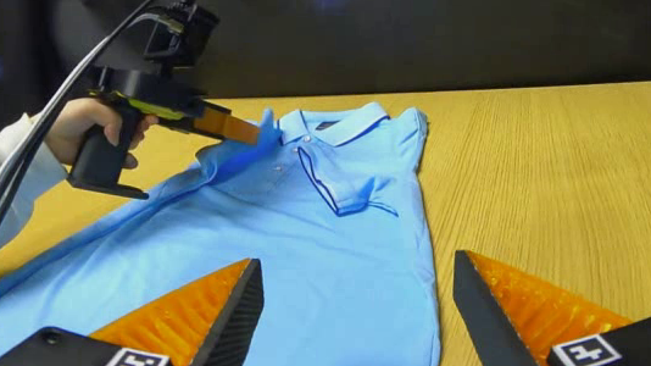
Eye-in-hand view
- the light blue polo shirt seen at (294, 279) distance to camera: 30 cm
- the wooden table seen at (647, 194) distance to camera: 26 cm
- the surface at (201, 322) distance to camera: 11 cm
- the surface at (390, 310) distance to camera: 25 cm
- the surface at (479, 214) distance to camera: 32 cm
